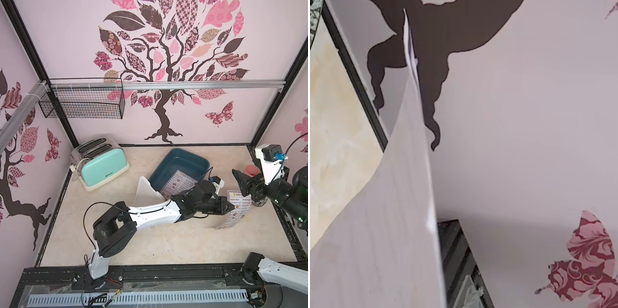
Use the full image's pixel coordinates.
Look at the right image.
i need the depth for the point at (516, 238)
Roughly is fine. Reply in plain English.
Close to 54 cm.
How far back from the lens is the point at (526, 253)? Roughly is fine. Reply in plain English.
The depth is 55 cm.
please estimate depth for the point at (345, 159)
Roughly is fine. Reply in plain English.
Estimated at 38 cm.
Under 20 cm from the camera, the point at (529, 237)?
no
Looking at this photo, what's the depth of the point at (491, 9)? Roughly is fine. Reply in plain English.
Close to 44 cm.
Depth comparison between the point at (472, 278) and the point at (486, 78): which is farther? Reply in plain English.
The point at (472, 278) is further.
